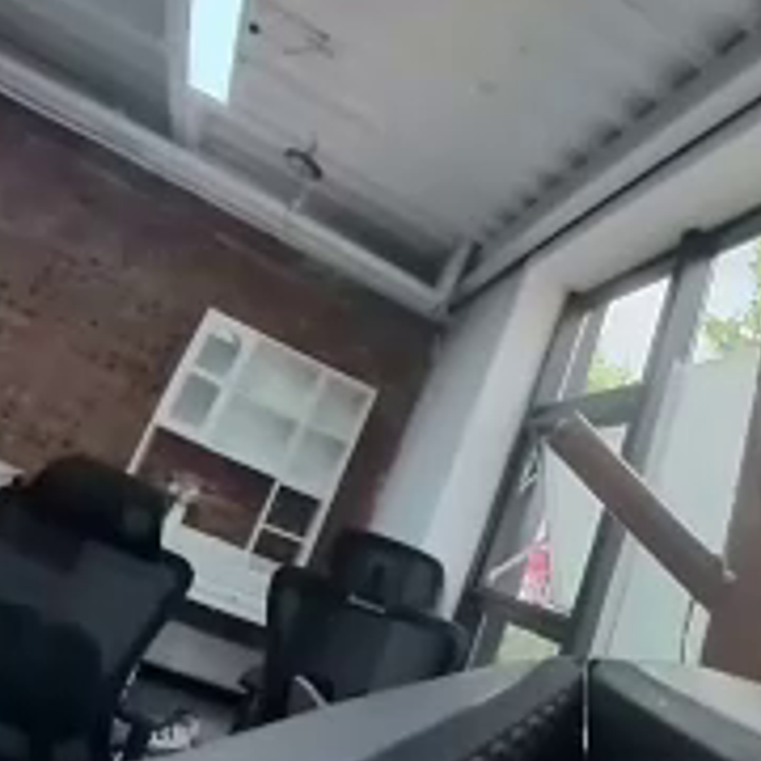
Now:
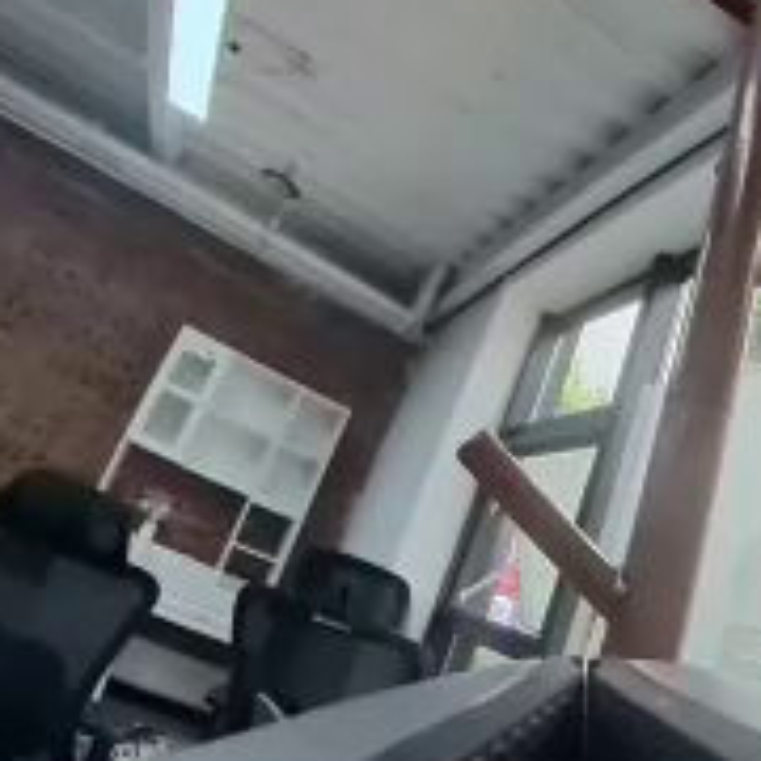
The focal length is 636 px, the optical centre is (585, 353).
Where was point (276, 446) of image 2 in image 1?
[304, 427]
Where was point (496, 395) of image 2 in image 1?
[523, 374]
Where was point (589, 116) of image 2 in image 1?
[615, 90]
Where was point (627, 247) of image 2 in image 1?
[655, 223]
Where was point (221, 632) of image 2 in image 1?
[256, 614]
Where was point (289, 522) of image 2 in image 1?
[318, 503]
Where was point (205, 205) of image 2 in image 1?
[227, 188]
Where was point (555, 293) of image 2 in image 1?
[581, 271]
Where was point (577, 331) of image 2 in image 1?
[602, 309]
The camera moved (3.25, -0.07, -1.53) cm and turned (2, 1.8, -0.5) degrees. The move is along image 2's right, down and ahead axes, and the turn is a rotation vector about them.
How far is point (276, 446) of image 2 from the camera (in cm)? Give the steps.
In image 1: (304, 427)
Lens distortion: too large to triangulate
Depth ≈ 321.5 cm
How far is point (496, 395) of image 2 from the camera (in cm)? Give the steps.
In image 1: (523, 374)
Lens distortion: small
With the camera's turn undone = (523, 374) rotated by (-2, -1.8, 0.5) degrees = (502, 396)
Shift in x = 502 - 496 = 6 px, too small to triangulate
Depth ≈ 302.3 cm
